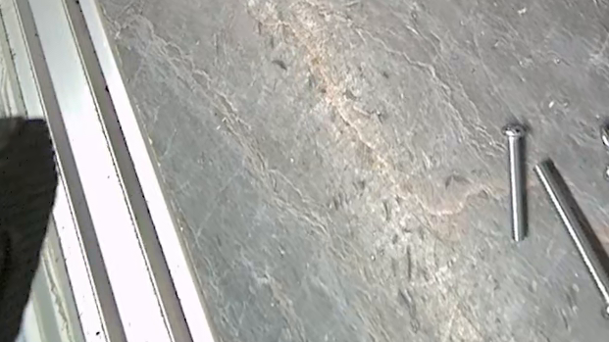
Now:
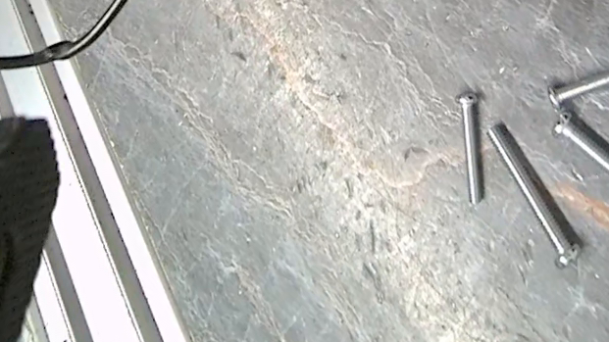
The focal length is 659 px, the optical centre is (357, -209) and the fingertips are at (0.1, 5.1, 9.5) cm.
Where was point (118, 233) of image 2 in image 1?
[154, 231]
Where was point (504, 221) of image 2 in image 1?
[548, 262]
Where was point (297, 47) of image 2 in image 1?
[339, 61]
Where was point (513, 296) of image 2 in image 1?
[554, 341]
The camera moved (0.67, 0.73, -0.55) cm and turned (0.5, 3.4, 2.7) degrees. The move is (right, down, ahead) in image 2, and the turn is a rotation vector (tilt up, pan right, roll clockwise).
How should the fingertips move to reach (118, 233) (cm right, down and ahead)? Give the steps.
In image 1: (154, 231)
Lens distortion: small
With the camera's turn undone = (154, 231) rotated by (-0.5, -3.4, -2.7) degrees = (131, 258)
Shift in y = 258 − 233 = 25 px
Pixels from centre = 258 − (-209) = 467 px
Depth = (focal length × move down − pixels from centre × move ahead) ÷ shift = (659 × 0.73 − 467 × (-0.55)) ÷ 25 = (481.07 − (-256.85)) ÷ 25 = 737.92 ÷ 25 = 29.5 cm
Right of the camera ≈ -10.7 cm
Down from the camera ≈ 18.5 cm
From the fingertips = (right, down, depth) − fingertips = (-10.7, 18.5, 29.5) − (0.1, 5.1, 9.5) = (-10.8, 13.4, 20.0) cm
Between the fingers? no
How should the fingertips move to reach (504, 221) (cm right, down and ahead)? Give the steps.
In image 1: (548, 262)
Lens distortion: small
With the camera's turn undone = (548, 262) rotated by (-0.5, -3.4, -2.7) degrees = (529, 254)
Shift in y = 254 − 221 = 33 px
Pixels from centre = 254 − (-209) = 463 px
Depth = (focal length × move down − pixels from centre × move ahead) ÷ shift = (659 × 0.73 − 463 × (-0.55)) ÷ 33 = (481.07 − (-254.65)) ÷ 33 = 735.72 ÷ 33 = 22.3 cm
Right of the camera ≈ 5.0 cm
Down from the camera ≈ 13.6 cm
From the fingertips = (right, down, depth) − fingertips = (5.0, 13.6, 22.3) − (0.1, 5.1, 9.5) = (4.9, 8.5, 12.8) cm
Between the fingers? no
